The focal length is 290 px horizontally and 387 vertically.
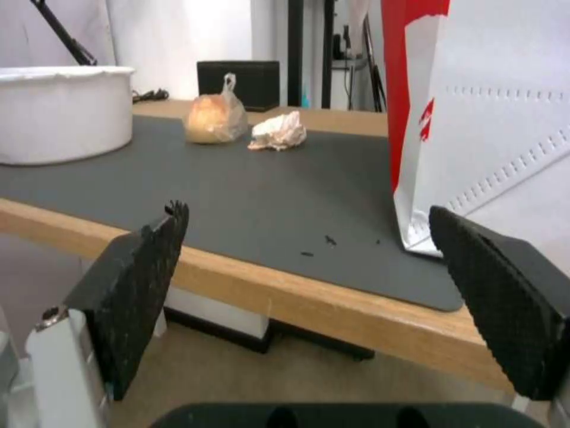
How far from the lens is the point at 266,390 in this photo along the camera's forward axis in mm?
1035

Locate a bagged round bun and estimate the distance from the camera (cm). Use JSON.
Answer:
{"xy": [213, 117], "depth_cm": 48.2}

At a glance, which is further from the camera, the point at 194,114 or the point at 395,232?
the point at 194,114

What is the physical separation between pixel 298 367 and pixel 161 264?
1.10 m

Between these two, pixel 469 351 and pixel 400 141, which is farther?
pixel 400 141

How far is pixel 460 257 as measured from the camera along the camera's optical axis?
4.04 inches

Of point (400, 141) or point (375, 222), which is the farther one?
point (375, 222)

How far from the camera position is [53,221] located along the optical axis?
295mm

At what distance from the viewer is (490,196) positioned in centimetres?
19.6

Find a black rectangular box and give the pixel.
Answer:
[238, 84]

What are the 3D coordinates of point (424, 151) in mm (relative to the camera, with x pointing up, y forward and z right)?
(36, 216, 104)

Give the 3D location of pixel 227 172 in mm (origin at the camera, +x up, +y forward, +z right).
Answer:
(43, 392, -79)

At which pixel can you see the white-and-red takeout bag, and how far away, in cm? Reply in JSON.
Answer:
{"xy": [493, 119], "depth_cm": 18.7}

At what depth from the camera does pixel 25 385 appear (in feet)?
0.20

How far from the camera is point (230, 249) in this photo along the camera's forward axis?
252 millimetres

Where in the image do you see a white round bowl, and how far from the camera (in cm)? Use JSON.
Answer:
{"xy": [62, 110], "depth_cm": 38.8}

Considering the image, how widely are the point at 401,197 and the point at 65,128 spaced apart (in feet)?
1.44

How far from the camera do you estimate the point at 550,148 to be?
174 millimetres

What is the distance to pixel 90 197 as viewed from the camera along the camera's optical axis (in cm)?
33.2

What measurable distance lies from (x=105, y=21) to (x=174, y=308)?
0.89m

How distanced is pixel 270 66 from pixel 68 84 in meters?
0.50

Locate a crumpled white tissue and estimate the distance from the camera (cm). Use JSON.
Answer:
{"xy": [278, 132], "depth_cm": 46.5}
